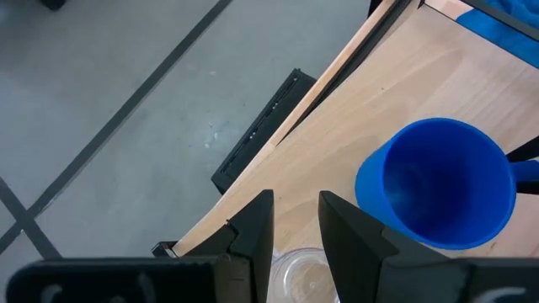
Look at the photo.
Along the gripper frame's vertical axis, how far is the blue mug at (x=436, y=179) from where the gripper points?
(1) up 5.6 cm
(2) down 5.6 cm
2
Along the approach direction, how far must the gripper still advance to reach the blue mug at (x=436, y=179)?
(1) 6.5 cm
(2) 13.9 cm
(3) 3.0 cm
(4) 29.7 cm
2
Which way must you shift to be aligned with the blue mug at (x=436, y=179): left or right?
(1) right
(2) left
1
